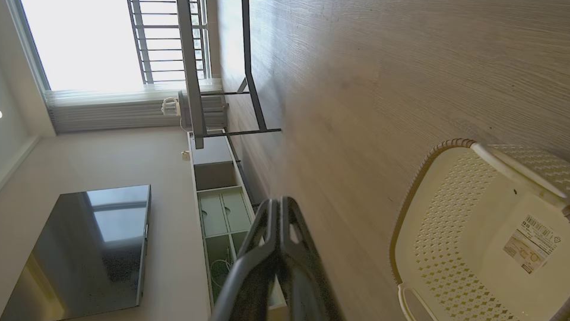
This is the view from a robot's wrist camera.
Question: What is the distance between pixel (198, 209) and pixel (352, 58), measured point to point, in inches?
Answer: Close to 55.9 in.

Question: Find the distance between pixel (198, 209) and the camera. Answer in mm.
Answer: I'd estimate 1887 mm.

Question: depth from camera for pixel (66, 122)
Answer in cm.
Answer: Close to 316.0 cm.

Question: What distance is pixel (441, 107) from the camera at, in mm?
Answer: The camera is 577 mm from pixel (441, 107).

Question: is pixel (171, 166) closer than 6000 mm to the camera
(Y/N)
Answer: Y.

